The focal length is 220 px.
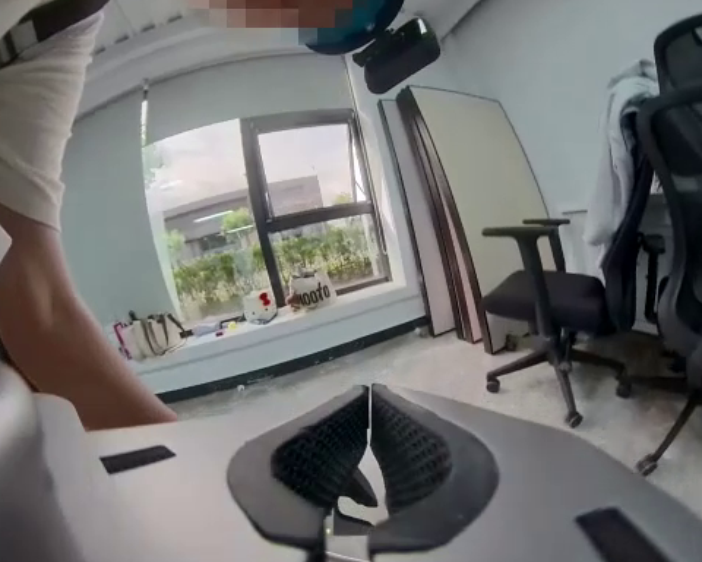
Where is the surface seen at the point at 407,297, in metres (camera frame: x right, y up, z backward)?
(0.453, -0.138, -1.743)

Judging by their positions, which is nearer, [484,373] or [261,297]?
[484,373]

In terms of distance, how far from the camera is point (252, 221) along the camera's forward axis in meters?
1.77

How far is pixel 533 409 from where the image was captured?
2.024 ft

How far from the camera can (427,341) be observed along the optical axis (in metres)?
1.52

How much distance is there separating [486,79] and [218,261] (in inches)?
115.98

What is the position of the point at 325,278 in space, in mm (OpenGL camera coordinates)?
(-197, 16, -1690)

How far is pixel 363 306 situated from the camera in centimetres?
167.0

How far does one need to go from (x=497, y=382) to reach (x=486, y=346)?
0.39 metres

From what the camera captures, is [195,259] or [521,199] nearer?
[521,199]

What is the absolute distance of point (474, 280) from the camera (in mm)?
1187

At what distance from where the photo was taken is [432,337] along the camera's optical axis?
1.56m

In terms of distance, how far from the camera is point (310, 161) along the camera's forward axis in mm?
1842

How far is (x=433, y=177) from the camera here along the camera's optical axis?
1.35 m

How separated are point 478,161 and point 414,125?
21.65 inches

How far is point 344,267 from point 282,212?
28.45 inches

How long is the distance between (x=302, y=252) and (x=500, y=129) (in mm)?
2006

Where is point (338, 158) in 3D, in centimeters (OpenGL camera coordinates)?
(-12.7, 114.1, -189.8)

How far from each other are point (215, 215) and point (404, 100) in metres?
1.82

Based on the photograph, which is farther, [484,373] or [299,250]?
[299,250]

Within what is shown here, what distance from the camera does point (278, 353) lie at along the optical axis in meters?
1.56
